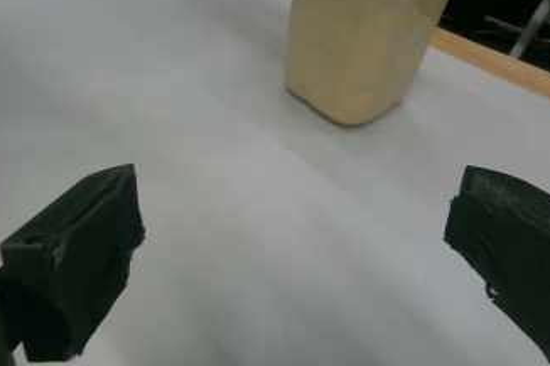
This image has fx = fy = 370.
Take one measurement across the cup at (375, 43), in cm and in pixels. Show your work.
Physical size ≈ 9.9 cm
Endpoints: (287, 43), (429, 43)
Size in pixels = 429 − 287 = 142 px
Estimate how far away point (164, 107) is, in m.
0.28
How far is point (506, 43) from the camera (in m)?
1.68
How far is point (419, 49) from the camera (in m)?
0.26
